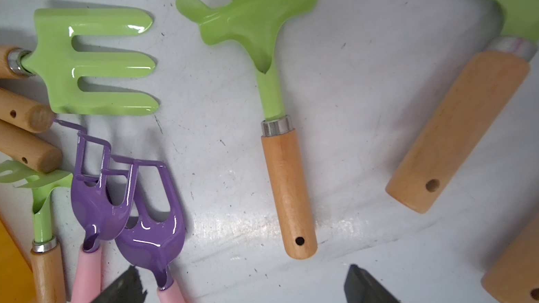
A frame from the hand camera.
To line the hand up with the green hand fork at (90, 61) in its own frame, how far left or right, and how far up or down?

Left: 11.4 centimeters, up: 6.7 centimeters.

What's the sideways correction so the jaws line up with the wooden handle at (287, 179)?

Right: 2.4 centimeters.

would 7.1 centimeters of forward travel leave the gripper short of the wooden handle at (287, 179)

No.

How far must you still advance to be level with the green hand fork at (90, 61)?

About 11.3 centimeters.

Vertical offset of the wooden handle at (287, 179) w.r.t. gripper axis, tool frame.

Up: 1.0 centimeters.

